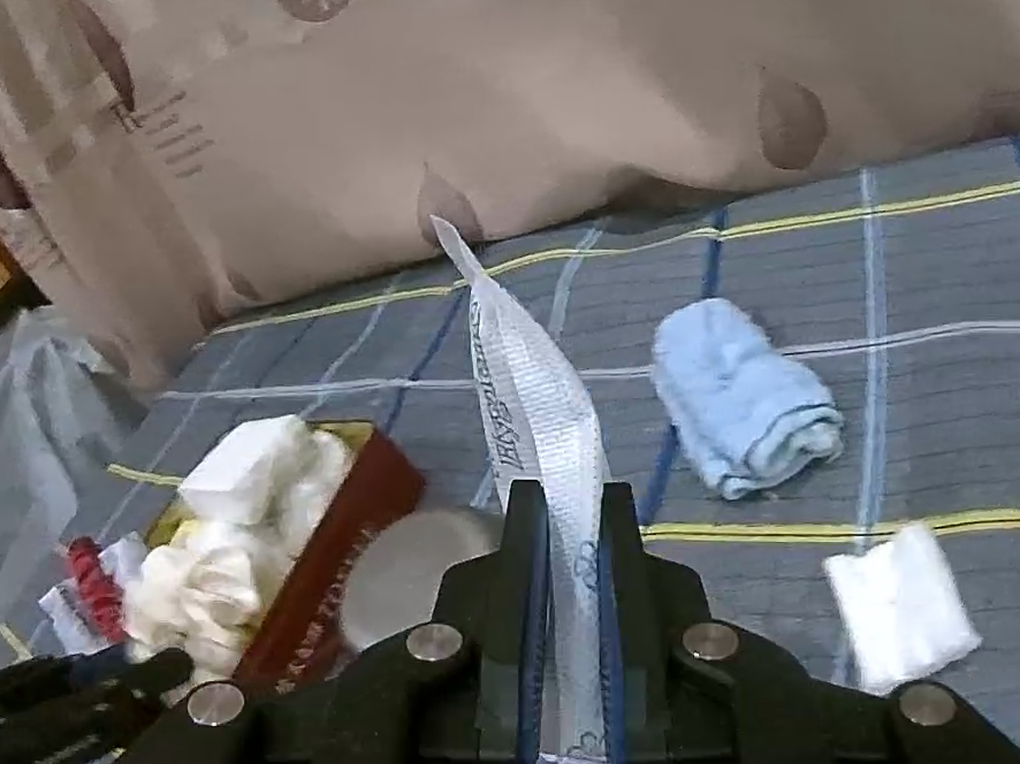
Does the rolled blue towel seen at (746, 396) fit in 20 cm of space side to side? Write 1 for yes and 0 for no.

1

How far into the scene is the rolled blue towel seen at (746, 396), counting from the camera? Answer in a sentence.

Relative to the camera, the rolled blue towel seen at (746, 396) sits at a depth of 30.8 cm.

